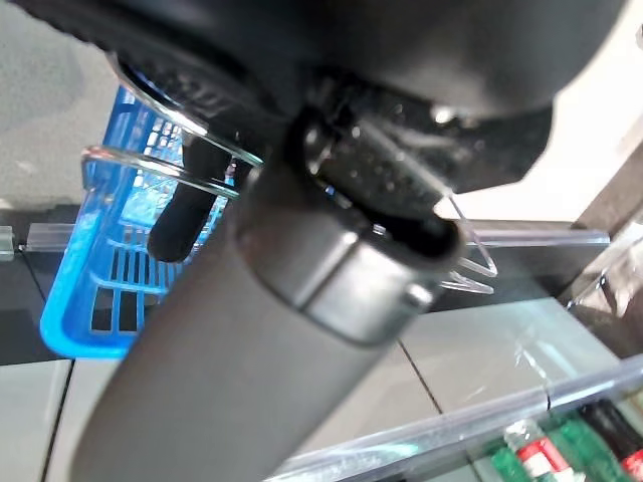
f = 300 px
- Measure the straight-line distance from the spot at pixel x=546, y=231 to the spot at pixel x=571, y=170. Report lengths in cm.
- 22 centimeters
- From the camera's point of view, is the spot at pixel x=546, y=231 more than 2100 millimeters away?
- nope
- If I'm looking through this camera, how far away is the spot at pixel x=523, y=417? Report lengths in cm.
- 51 centimeters
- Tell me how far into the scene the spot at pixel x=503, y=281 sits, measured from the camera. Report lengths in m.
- 1.02 meters
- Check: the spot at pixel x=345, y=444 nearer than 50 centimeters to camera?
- yep
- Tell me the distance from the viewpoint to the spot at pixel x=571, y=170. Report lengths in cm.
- 99 centimeters
